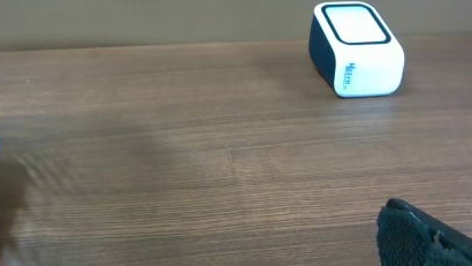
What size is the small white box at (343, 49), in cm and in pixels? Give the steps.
Physical span ≈ 12.1 cm
Opposite edges: (309, 49), (403, 49)
Span in pixels = 403 − 309 = 94 px
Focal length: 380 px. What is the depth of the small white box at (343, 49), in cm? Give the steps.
Depth = focal length × physical span ÷ span in pixels = 380 × 12.1 ÷ 94 = 48.9 cm
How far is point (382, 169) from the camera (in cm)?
35.8
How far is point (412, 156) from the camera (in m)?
0.374
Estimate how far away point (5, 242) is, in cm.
29.2
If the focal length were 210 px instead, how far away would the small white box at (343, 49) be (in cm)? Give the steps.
Depth = focal length × physical span ÷ span in pixels = 210 × 12.1 ÷ 94 = 27.0 cm
